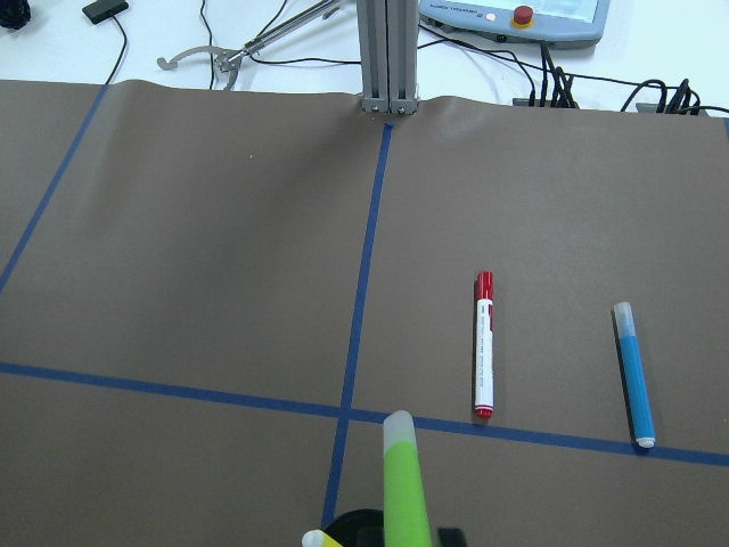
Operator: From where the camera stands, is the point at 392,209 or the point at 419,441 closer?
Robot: point at 419,441
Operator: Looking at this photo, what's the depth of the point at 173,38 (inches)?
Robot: 36.8
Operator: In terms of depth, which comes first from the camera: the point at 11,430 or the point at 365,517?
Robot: point at 365,517
